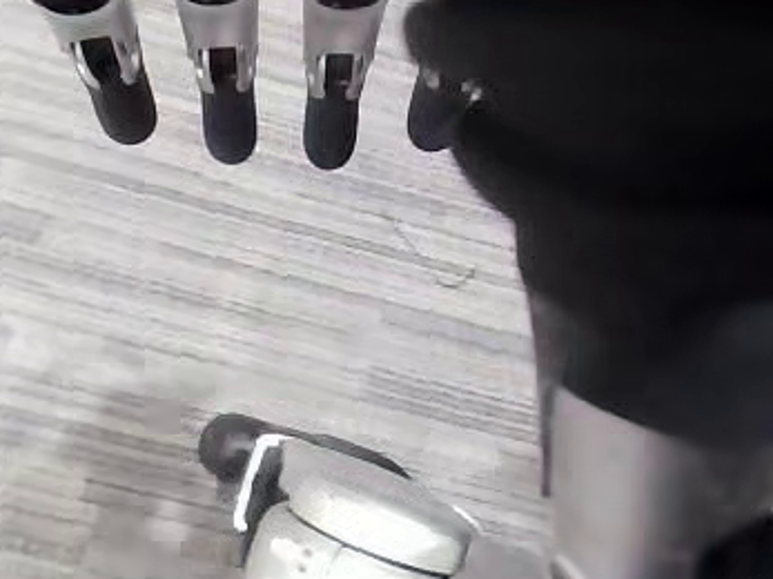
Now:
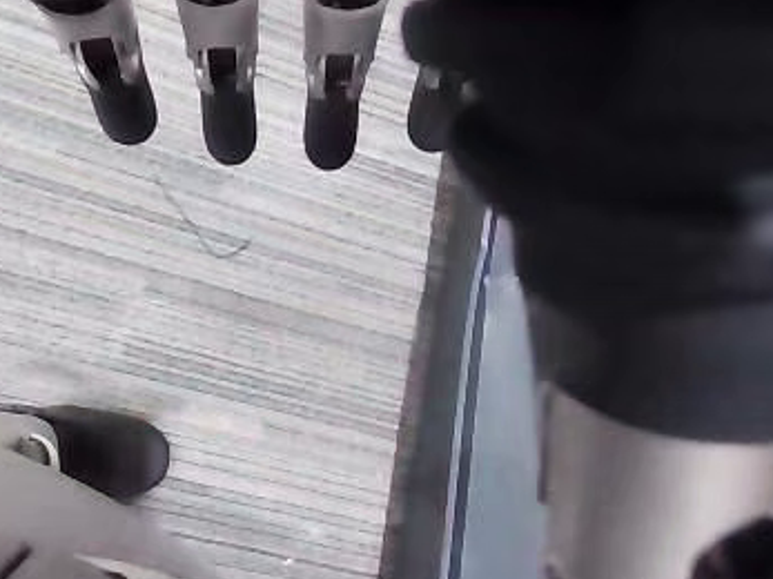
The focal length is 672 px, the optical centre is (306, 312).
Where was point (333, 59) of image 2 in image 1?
on the gripper
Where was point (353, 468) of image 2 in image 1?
hidden
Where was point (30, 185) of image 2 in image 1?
[272, 228]
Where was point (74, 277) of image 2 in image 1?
[317, 312]
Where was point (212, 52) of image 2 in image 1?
on the gripper
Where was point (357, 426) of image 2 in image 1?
hidden
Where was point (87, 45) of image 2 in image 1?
on the gripper
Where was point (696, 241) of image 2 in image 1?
on the gripper
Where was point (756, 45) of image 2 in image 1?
on the gripper
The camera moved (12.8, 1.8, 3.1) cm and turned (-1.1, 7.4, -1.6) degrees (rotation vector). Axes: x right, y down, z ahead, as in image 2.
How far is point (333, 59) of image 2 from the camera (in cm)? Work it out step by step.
Same point in image 1: it moves with the camera, so can't triangulate
Depth by eye ~ 14.8 cm
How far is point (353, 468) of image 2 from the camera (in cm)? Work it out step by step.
Same point in image 1: hidden, so can't triangulate
Depth by eye ~ 58.9 cm
